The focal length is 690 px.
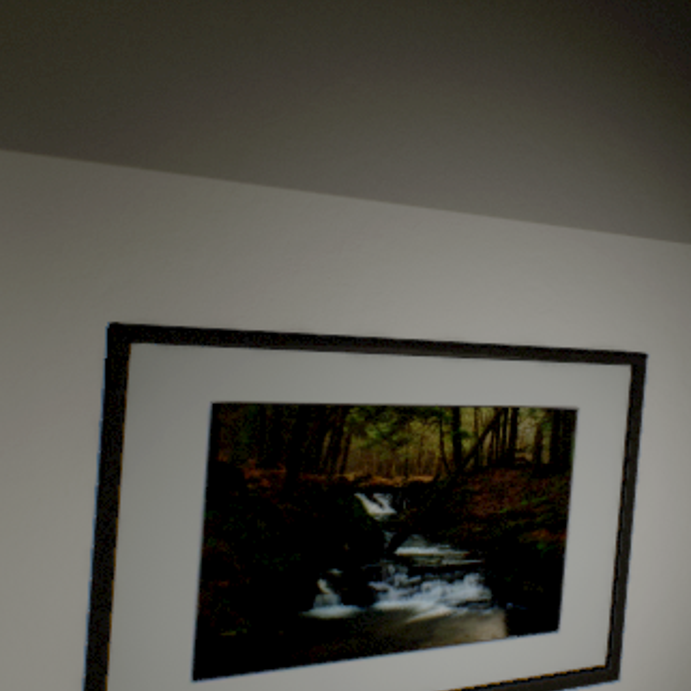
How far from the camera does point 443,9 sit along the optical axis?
155cm

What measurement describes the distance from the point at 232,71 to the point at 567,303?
0.95 metres

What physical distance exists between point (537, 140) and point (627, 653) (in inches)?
55.7

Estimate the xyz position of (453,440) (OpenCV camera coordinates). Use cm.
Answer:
(27, 23, 164)

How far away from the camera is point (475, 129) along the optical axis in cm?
159

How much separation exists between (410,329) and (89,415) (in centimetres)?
69

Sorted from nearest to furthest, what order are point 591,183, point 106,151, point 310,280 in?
point 106,151, point 310,280, point 591,183

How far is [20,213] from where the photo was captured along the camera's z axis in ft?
4.60

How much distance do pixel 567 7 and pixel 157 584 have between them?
5.34 feet

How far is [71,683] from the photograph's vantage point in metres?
1.50

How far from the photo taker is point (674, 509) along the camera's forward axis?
1.83m

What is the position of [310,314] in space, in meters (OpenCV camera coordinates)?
(-0.06, -0.07, 1.54)

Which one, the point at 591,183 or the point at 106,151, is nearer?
the point at 106,151

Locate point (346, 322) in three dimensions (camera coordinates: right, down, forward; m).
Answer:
(0.02, -0.05, 1.56)

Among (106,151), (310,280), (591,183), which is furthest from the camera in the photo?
(591,183)

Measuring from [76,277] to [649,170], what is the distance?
139 cm

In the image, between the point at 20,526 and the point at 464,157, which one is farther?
the point at 464,157

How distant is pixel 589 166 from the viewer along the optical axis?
5.49 feet

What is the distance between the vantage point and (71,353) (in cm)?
145

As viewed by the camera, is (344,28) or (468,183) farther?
(468,183)

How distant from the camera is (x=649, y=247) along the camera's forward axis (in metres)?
1.74

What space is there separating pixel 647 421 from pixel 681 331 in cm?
27

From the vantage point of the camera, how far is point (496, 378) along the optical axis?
1.65 m
